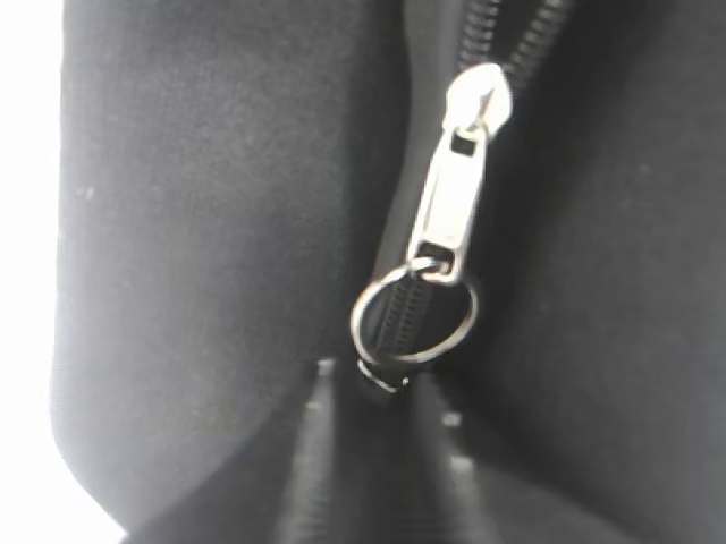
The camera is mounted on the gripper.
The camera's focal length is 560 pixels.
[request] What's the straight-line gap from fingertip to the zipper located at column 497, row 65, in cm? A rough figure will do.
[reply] Roughly 8 cm
